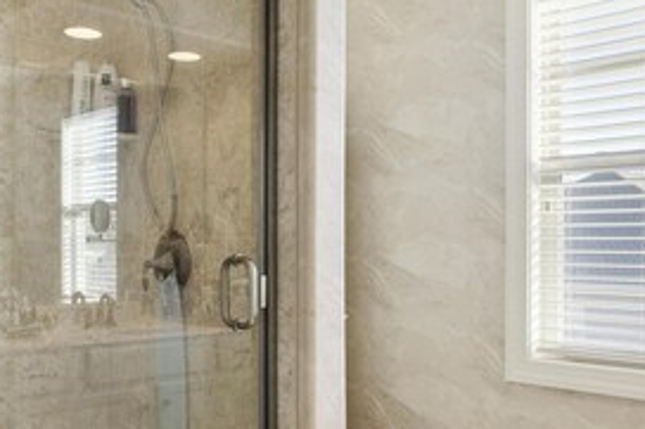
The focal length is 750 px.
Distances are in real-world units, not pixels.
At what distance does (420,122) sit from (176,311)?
1.49 m

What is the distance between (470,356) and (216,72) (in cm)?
150

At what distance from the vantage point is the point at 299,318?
74.4 inches

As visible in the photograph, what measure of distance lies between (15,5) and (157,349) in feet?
2.65

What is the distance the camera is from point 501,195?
2725 millimetres

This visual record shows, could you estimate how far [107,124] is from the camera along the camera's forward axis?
5.56 feet

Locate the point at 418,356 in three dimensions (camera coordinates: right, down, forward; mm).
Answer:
(385, 570, 2958)

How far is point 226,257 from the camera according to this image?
1897mm

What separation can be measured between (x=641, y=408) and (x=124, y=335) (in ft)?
5.31

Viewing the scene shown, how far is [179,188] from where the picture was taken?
1.82 m

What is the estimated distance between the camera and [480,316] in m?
2.76

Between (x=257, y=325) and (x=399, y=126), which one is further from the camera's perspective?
(x=399, y=126)

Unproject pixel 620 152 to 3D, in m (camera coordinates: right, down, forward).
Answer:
(0.98, -0.20, 2.46)

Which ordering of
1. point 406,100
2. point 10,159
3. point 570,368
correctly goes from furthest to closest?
point 406,100 > point 570,368 > point 10,159

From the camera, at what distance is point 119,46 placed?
1.73 metres

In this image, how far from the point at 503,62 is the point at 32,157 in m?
1.76

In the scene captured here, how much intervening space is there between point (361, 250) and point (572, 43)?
1173 millimetres

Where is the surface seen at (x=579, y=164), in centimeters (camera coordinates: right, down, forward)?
(88, -17, 255)

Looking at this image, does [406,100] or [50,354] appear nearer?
[50,354]

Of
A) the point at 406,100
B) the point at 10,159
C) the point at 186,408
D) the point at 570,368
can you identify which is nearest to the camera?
the point at 10,159

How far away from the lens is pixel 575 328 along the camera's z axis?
101 inches

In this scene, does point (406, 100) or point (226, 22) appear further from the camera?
point (406, 100)

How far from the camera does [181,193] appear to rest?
1822 millimetres
